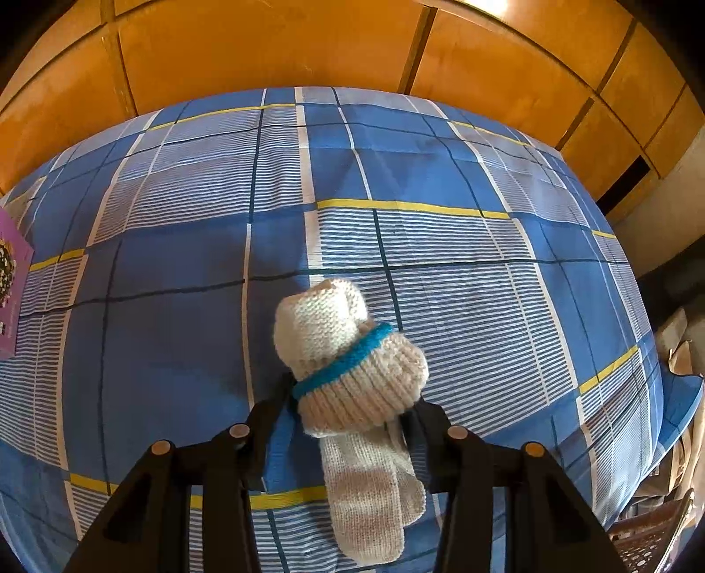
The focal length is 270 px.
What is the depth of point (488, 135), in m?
0.257
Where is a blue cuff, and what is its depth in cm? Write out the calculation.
Pixel: (373, 339)
Opposite edges: (295, 397), (392, 327)
Apparent span = sqrt((392 - 295)**2 + (397 - 327)**2) = 120 px
Physical span ~ 4.2 cm
Depth = focal length * physical span / apparent span = 270 * 4.2 / 120 = 9.4 cm
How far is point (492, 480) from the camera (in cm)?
5.3
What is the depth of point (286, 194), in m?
0.163
